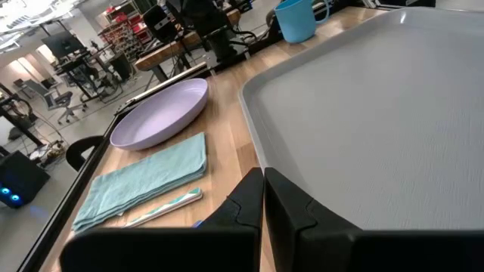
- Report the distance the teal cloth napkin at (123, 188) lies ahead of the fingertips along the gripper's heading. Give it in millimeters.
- The teal cloth napkin at (123, 188) lies ahead of the gripper tips, along the gripper axis, by 260mm.
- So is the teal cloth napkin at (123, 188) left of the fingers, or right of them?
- To center on the teal cloth napkin at (123, 188), the arm must translate left.
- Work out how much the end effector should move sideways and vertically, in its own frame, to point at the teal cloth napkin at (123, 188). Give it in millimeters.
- The sideways and vertical offset from the gripper's axis to the teal cloth napkin at (123, 188) is 214mm left and 165mm down.
